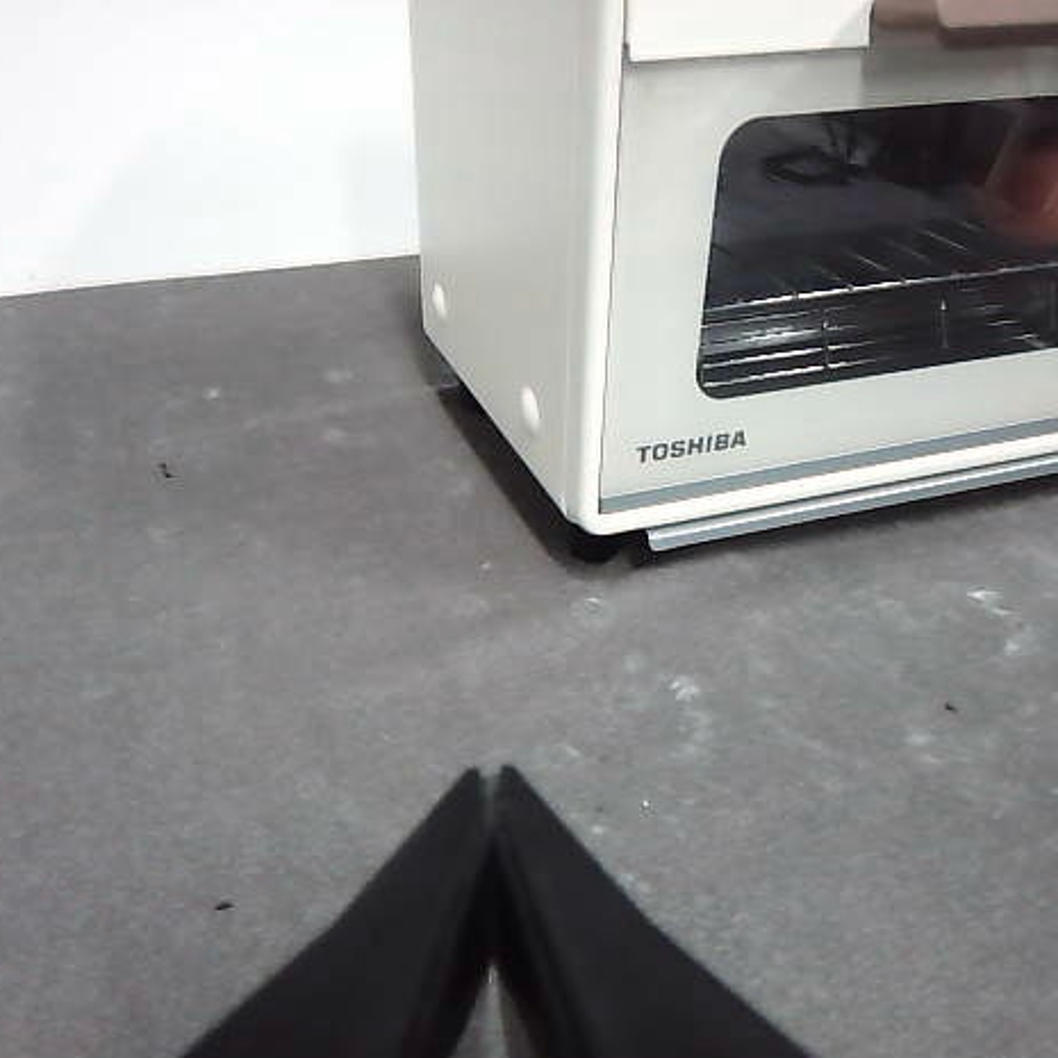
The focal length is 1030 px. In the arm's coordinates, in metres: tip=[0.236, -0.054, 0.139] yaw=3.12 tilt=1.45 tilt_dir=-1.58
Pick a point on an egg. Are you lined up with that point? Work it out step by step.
Egg: pixel (1045, 194)
Going straight down, the gripper lands: below the image
Error right in the image ≈ 0.185 m
Error up in the image ≈ 0.268 m
Image right, in the arm's axes = (cos(yaw), sin(yaw)) = (cos(3.12), sin(3.12)) = (-1.000, 0.022)
Image up, in the arm's axes = (-sin(yaw), cos(yaw)) = (-0.022, -1.000)
Move = error right · image right + error up · image up = 0.185 · (-1.000, 0.022) + 0.268 · (-0.022, -1.000) = (-0.191, -0.264) m
Target = tip + move = (0.236, -0.054) + (-0.191, -0.264) = (0.045, -0.318) m
Distance to move = √((-0.191)² + (-0.264)²) = 0.326 m
Lined up (within 0.02 m)? 0.326 ≥ 0.02, so no
